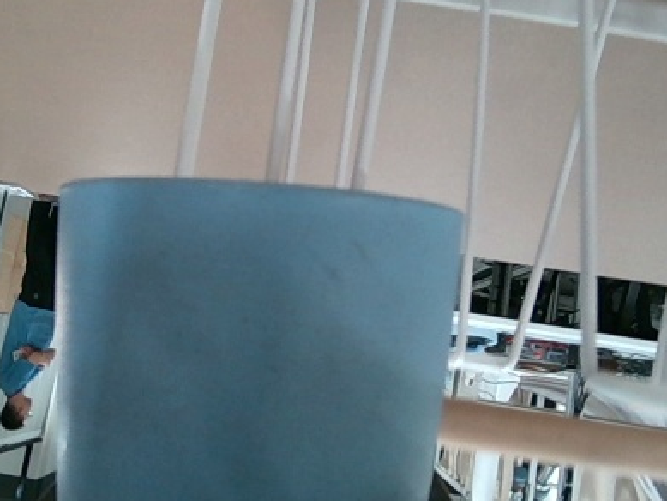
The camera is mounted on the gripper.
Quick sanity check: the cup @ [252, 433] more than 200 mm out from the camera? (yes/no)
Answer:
No.
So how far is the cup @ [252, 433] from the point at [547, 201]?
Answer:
520 mm.
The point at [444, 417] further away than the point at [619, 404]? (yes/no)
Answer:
Yes.
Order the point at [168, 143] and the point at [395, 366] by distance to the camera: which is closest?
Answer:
The point at [395, 366].
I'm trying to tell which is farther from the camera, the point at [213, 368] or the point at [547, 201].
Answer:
The point at [547, 201].
